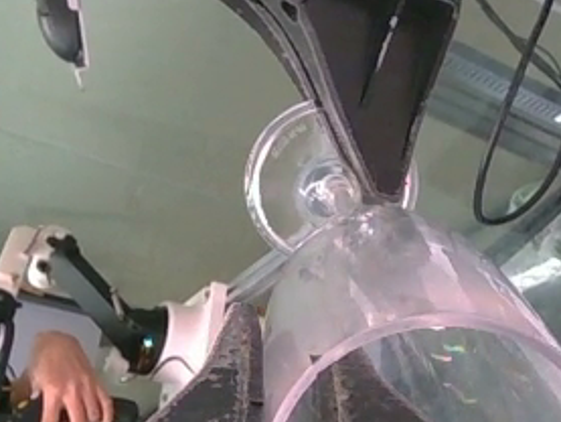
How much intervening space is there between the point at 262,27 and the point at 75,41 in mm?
453

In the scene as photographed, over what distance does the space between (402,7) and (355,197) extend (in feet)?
0.243

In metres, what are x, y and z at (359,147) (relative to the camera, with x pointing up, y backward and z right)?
(0.024, -0.296, 0.030)

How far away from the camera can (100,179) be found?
1816 millimetres

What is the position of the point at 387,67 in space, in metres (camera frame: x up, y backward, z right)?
(0.054, -0.299, 0.041)

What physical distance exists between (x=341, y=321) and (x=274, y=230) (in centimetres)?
18.4

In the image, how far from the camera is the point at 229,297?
1.089 m

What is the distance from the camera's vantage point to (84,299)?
42.21 inches

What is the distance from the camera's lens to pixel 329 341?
0.388 ft

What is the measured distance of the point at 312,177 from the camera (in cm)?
31.1

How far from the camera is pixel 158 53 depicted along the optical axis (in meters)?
1.510

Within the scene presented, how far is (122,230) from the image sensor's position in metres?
1.977

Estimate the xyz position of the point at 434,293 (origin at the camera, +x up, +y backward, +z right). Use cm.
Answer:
(-1.3, -12.4, 2.4)

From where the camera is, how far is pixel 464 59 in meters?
1.046

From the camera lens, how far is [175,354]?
103.3 centimetres
